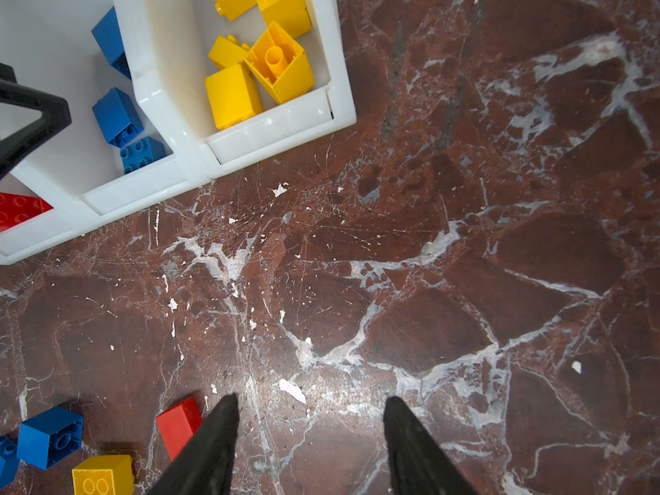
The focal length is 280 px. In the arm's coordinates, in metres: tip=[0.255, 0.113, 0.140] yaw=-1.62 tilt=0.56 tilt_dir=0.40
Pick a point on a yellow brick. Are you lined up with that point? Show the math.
Yellow brick: pixel (228, 54)
Spot straight below the gripper: (348, 321)
Error right in the picture: about -0.094 m
Error up in the picture: about 0.205 m
Picture right, in the arm's axes = (cos(yaw), sin(yaw)) = (cos(-1.62), sin(-1.62)) = (-0.049, -0.999)
Picture up, in the arm's axes = (-sin(yaw), cos(yaw)) = (0.999, -0.049)
Move = error right * picture right + error up * picture up = -0.094 * (-0.049, -0.999) + 0.205 * (0.999, -0.049) = (0.209, 0.084) m
Target = tip + move = (0.255, 0.113) + (0.209, 0.084) = (0.464, 0.197) m
Distance to move = sqrt(0.209^2 + 0.084^2) = 0.225 m
Lined up (within 0.02 m)? 0.225 >= 0.02, so no
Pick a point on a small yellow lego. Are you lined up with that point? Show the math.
Small yellow lego: pixel (233, 97)
Spot straight below the gripper: (348, 321)
Error right in the picture: about -0.080 m
Error up in the picture: about 0.161 m
Picture right, in the arm's axes = (cos(yaw), sin(yaw)) = (cos(-1.62), sin(-1.62)) = (-0.049, -0.999)
Picture up, in the arm's axes = (-sin(yaw), cos(yaw)) = (0.999, -0.049)
Move = error right * picture right + error up * picture up = -0.080 * (-0.049, -0.999) + 0.161 * (0.999, -0.049) = (0.165, 0.072) m
Target = tip + move = (0.255, 0.113) + (0.165, 0.072) = (0.420, 0.185) m
Distance to move = sqrt(0.165^2 + 0.072^2) = 0.180 m
Lined up (within 0.02 m)? 0.180 >= 0.02, so no
